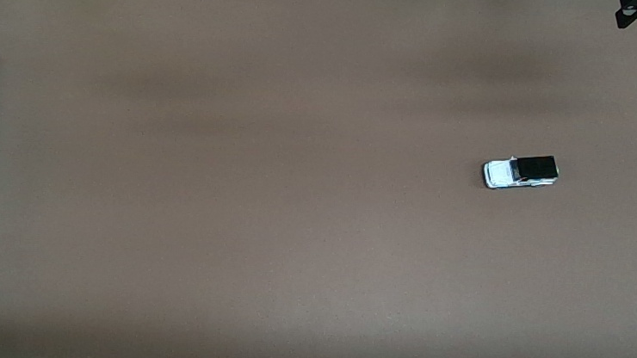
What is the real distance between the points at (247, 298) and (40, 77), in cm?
60.5
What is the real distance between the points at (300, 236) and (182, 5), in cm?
54.8
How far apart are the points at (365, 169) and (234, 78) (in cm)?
31.9
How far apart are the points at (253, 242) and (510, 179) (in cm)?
49.3
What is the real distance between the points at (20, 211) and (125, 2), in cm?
48.1
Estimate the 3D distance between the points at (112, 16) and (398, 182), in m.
0.681
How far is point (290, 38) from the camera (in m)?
1.173
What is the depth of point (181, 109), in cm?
112.5
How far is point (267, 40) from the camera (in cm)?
116.9
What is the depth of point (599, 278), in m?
1.020
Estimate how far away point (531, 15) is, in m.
1.189
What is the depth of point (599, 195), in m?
1.067
